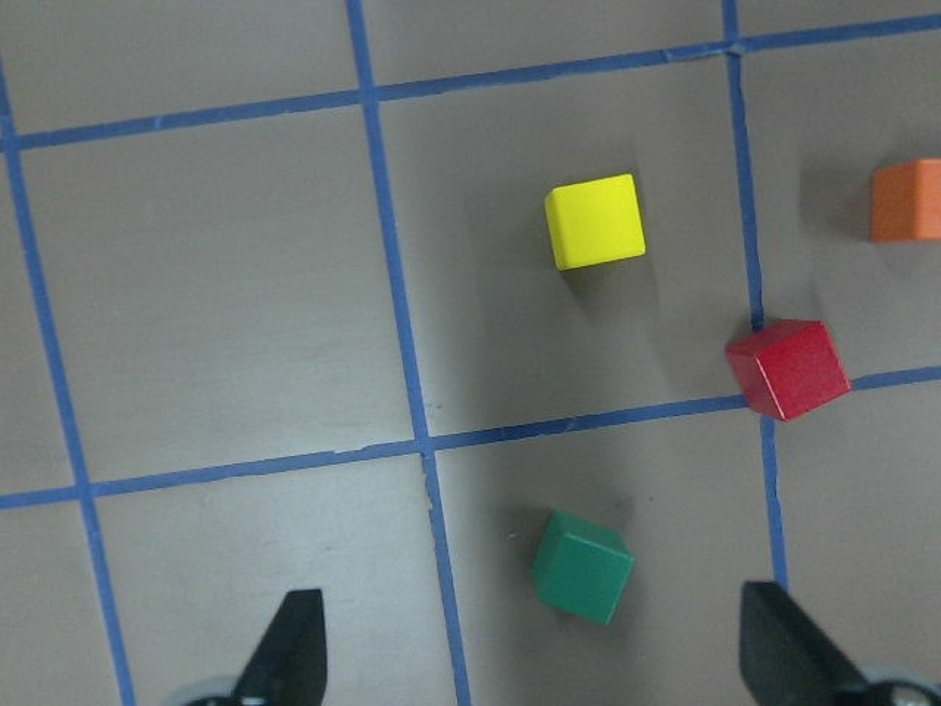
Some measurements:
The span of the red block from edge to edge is 6 cm.
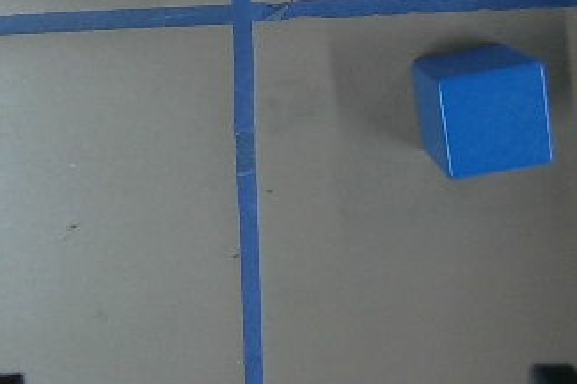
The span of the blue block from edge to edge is 6 cm.
